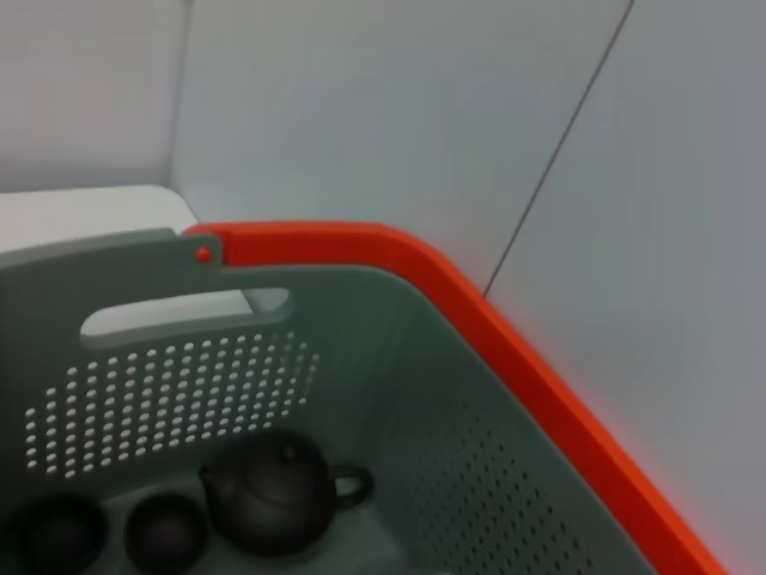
- Give your best guess for how wide the dark teapot is. [mm] A rough figure will do.
- About 72 millimeters
- How far away from the viewer does the dark teapot sit? [mm] A rough figure will do.
- About 423 millimeters
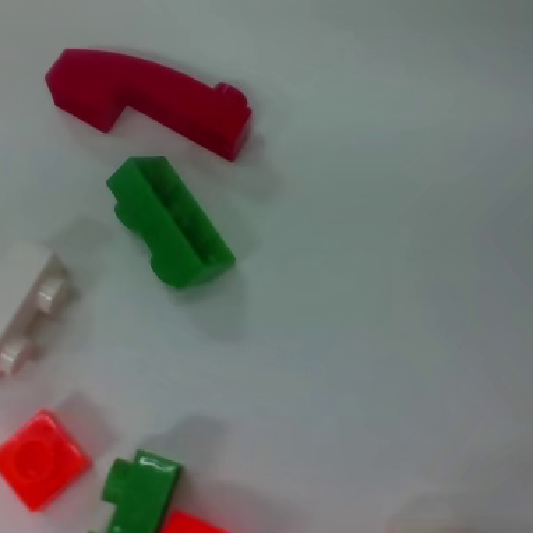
- How far away from the viewer does the curved dark red block seen at (148, 103) sit? [mm] A rough figure will do.
- About 207 millimeters
